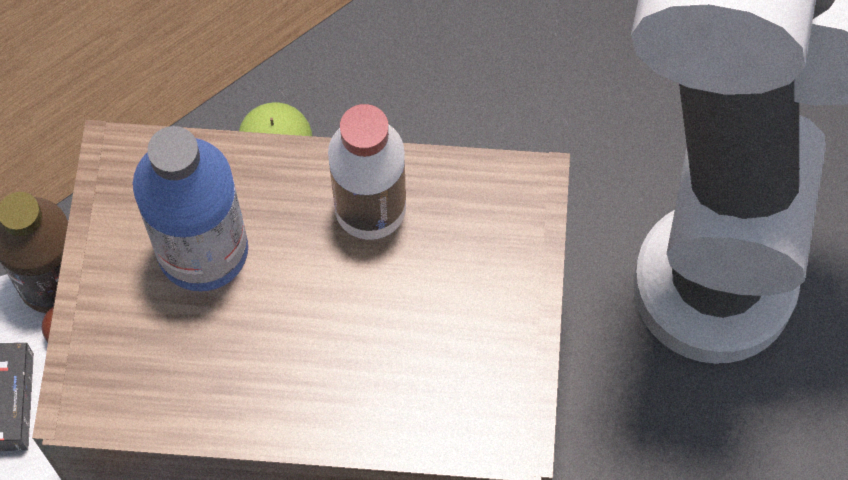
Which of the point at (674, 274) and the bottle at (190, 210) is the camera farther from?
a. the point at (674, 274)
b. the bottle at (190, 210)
a. the point at (674, 274)
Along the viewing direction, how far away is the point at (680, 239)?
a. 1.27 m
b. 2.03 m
a. 1.27 m
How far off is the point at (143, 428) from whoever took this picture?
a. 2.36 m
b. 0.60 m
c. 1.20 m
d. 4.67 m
c. 1.20 m
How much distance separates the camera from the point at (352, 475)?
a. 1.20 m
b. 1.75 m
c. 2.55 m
a. 1.20 m
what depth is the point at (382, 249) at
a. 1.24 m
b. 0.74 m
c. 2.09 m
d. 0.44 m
a. 1.24 m
